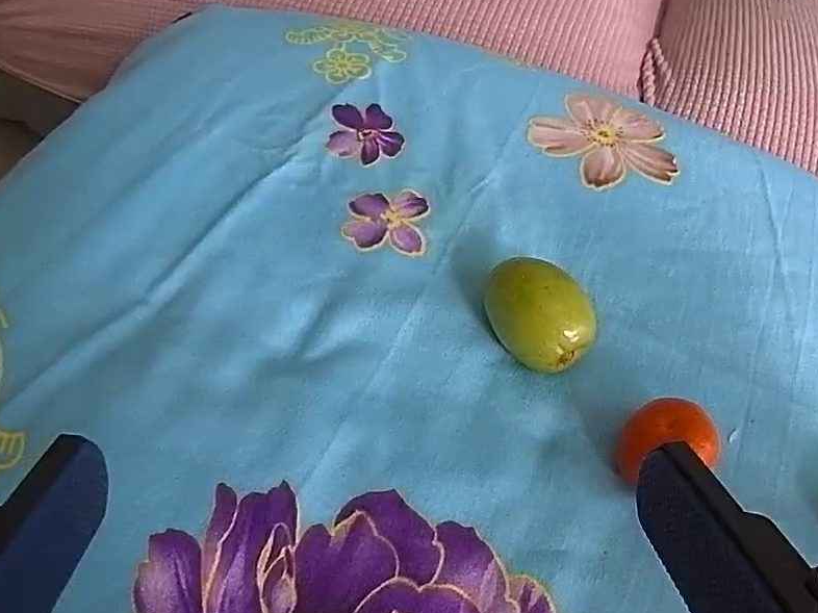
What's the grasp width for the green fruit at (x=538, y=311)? approximately 5.0 cm
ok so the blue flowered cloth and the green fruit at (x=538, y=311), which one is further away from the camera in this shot the green fruit
